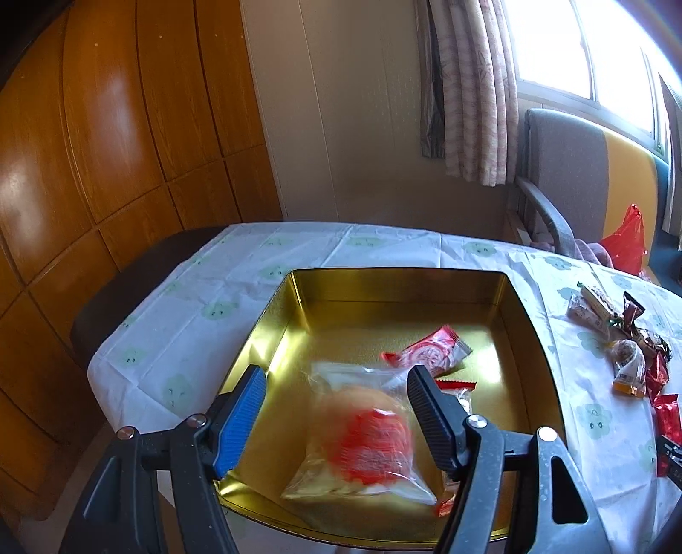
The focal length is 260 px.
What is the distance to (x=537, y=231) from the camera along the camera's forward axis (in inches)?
31.78

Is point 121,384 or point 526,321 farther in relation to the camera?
point 121,384

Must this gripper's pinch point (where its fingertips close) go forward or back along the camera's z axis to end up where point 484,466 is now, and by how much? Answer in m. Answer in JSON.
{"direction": "back", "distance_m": 0.080}

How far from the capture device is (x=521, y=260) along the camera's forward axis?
365 mm

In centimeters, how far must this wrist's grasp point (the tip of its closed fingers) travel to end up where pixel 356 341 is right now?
16.7

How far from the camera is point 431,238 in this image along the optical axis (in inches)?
17.74

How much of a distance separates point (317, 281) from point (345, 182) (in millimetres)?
1288

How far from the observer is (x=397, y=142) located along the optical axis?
1.165 metres

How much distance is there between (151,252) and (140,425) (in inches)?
26.45

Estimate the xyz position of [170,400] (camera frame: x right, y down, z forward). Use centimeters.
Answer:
(-20.2, 12.6, 25.7)

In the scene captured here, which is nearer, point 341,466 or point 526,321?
point 341,466

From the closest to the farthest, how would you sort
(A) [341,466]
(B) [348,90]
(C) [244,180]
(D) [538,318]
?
(A) [341,466] < (D) [538,318] < (B) [348,90] < (C) [244,180]

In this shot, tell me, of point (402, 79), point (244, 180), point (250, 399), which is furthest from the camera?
point (244, 180)

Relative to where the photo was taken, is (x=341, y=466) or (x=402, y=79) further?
(x=402, y=79)

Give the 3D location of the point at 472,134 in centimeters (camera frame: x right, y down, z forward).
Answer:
(53.5, -63.4, 77.3)

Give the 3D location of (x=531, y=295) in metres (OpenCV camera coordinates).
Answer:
(0.285, -0.003, 0.303)

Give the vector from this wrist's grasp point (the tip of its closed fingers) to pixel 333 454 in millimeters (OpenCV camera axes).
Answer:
(-1, 77, 32)

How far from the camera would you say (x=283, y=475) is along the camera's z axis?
0.603ft

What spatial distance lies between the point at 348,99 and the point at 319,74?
0.241m

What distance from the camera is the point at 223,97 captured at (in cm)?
103.5

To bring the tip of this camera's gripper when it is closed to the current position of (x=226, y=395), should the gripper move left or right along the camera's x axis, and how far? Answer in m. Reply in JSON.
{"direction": "left", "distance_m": 0.042}

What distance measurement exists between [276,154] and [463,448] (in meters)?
1.786

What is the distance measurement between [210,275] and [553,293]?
61.1 centimetres

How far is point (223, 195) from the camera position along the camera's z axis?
126.8cm

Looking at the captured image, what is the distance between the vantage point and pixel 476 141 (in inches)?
30.73

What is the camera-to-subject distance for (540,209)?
0.606m

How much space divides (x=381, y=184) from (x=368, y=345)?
1.287m
